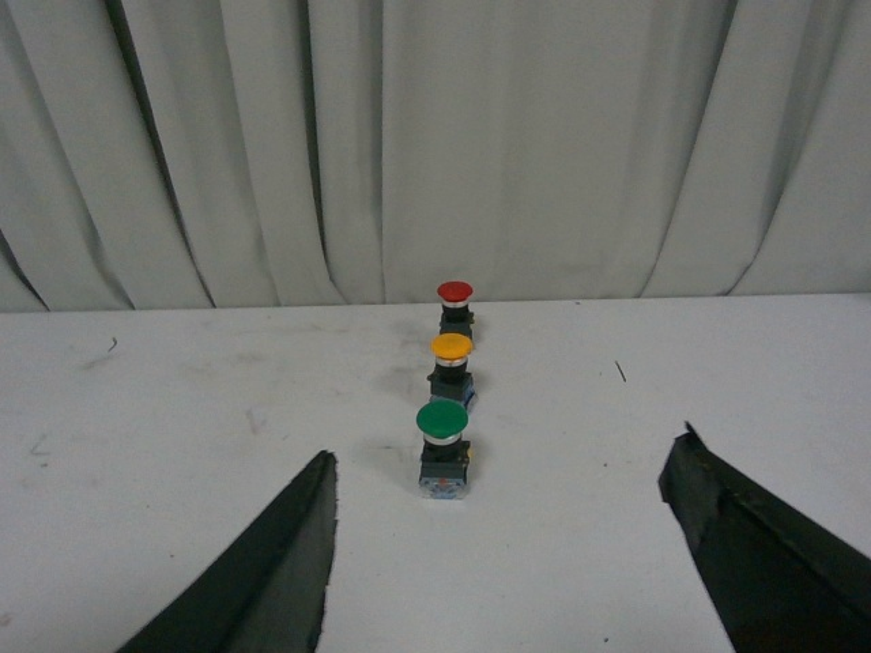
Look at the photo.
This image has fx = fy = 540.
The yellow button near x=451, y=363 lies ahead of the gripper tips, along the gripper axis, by 12.9 in.
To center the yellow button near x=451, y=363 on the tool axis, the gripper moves 0.1 in to the right and 7.7 in down.
